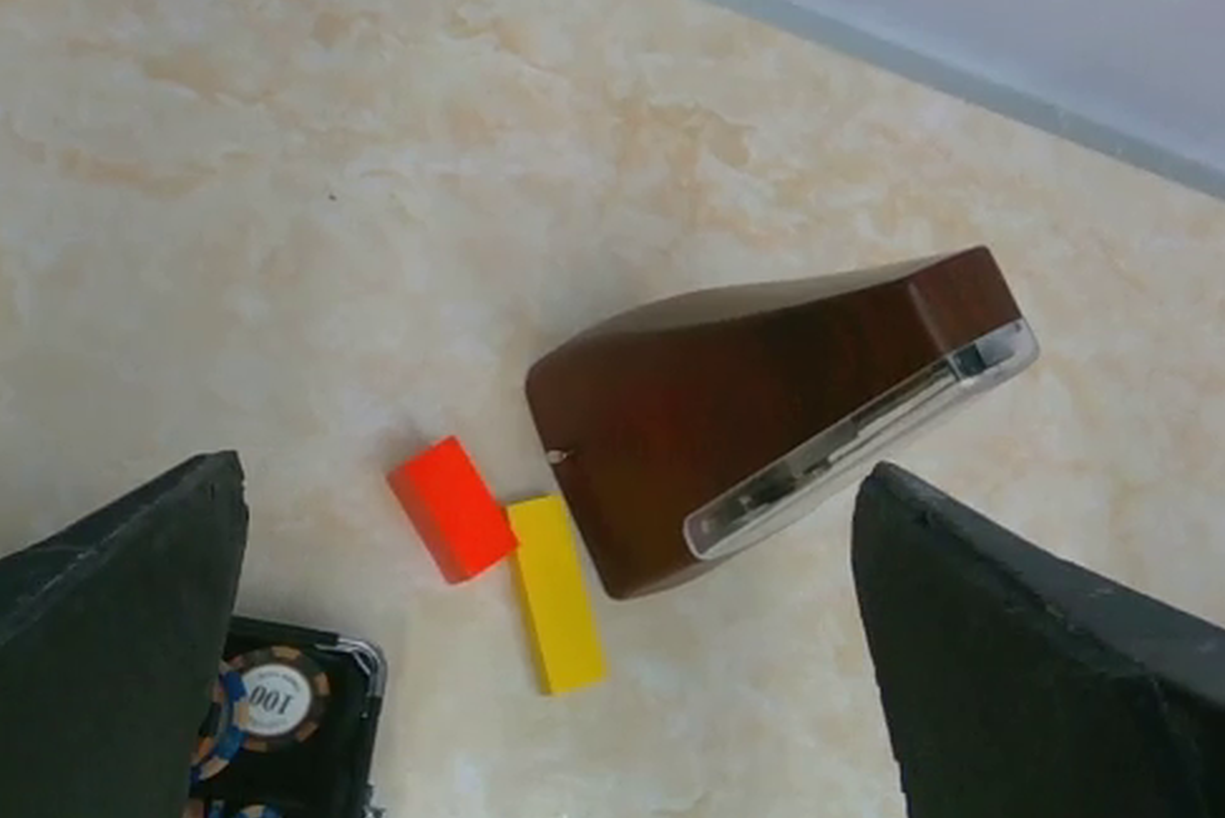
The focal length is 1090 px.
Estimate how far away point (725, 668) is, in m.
0.463
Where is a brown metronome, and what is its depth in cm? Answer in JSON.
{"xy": [723, 401], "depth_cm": 36.5}
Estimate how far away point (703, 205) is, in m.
0.532
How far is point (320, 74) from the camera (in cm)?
47.3
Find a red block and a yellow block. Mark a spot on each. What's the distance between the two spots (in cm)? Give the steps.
Red block: pixel (456, 514), depth ≈ 41.2 cm
Yellow block: pixel (547, 557), depth ≈ 43.4 cm
Difference across the image ≈ 4.0 cm
Depth difference = 43.4 - 41.2 = 2.2 cm
Distance = √(difference across the image² + depth difference²) = √(4.0² + 2.2²) = 4.6 cm
